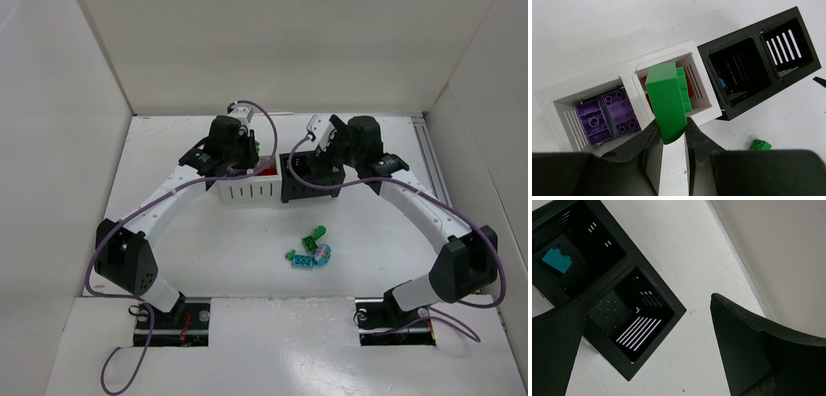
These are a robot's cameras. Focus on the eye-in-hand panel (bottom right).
In this image, the depth of the teal lego near (557,260) is roughly 27 centimetres.
Aligning the TCP with the teal lego near (557,260) requires a shift to the left.
